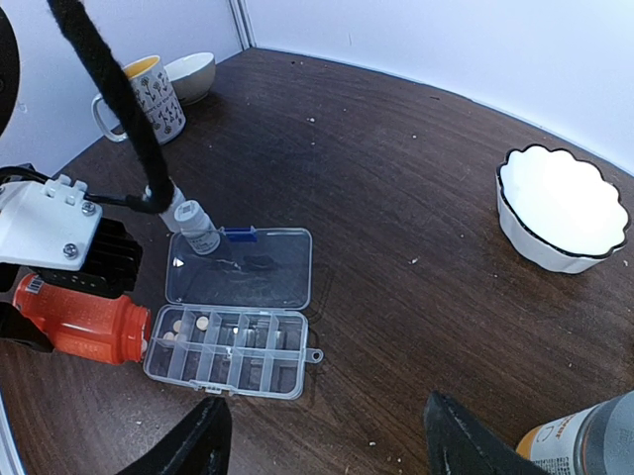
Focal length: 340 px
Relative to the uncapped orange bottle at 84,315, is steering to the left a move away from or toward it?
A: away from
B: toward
B
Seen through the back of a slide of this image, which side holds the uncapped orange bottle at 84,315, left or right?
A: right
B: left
A
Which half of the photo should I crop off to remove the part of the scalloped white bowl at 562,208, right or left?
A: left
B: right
B
